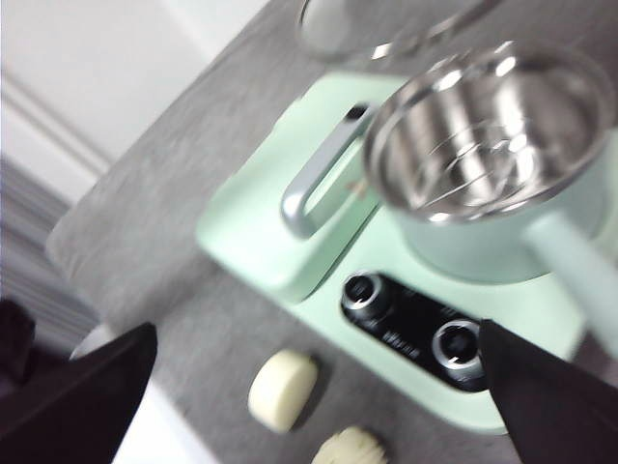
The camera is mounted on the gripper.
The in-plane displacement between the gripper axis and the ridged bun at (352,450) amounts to 2.6 centimetres right and 19.4 centimetres down.
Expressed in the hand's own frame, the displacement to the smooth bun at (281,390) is 3.0 centimetres left, 18.0 centimetres down and 18.3 centimetres forward.
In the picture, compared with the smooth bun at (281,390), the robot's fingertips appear higher.
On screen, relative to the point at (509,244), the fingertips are lower.
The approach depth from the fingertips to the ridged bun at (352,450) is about 13.6 centimetres.
